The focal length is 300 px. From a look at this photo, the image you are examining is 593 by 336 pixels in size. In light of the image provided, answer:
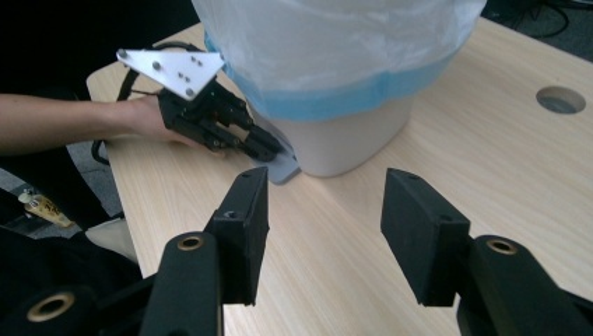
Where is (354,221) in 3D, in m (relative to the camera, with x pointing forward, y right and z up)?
(0.318, 0.062, -0.055)

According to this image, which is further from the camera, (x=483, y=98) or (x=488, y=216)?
(x=483, y=98)

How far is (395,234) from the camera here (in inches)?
3.69

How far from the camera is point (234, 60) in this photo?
0.232m

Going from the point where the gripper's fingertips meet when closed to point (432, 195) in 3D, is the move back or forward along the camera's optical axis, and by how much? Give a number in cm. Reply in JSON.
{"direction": "back", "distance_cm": 3.0}

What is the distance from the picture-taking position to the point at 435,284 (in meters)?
0.074

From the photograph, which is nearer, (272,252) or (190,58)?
(190,58)

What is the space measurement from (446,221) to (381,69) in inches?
6.38

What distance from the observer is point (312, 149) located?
0.306m

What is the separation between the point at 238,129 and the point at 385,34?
26.9cm

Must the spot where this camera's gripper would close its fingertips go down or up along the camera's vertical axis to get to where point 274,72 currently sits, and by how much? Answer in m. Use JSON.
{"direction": "up", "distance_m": 0.074}

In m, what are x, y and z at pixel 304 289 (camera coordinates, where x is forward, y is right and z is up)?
(0.288, 0.008, -0.114)

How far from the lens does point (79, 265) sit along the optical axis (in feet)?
1.250

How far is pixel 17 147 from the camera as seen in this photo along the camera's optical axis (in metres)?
0.385

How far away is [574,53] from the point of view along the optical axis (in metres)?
1.323

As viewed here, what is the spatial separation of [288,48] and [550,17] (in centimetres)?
191.1

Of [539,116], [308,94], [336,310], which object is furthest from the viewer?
[539,116]

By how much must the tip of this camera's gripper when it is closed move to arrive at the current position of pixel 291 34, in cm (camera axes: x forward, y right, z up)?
(7.1, -1.1, 9.0)

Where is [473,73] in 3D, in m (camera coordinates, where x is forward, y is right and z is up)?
(0.413, 0.244, 0.131)

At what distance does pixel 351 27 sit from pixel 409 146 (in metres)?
0.212

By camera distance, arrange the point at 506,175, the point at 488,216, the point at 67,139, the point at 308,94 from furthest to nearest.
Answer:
the point at 67,139, the point at 506,175, the point at 488,216, the point at 308,94

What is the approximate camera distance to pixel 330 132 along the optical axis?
11.23 inches

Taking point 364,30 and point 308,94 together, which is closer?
point 364,30

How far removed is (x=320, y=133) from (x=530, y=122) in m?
0.262

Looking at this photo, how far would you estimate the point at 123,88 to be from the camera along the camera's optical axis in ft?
1.188

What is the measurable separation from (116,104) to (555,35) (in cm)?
184.5

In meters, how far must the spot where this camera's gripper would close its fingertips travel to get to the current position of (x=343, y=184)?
0.238
